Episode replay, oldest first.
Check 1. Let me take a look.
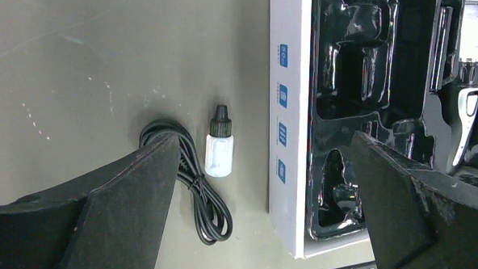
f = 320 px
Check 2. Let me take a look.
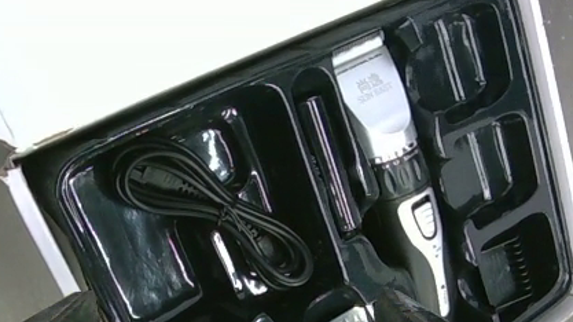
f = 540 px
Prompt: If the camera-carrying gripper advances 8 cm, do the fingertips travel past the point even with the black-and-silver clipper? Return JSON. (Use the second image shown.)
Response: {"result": false}

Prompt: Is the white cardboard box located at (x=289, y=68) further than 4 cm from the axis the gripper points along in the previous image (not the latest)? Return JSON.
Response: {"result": false}

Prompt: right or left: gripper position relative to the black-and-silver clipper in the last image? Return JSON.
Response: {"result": "left"}

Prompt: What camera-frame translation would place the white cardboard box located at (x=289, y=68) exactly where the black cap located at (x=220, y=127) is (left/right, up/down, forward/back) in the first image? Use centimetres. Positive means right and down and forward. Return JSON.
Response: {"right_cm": -4.9, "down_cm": 4.1, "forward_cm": 2.1}

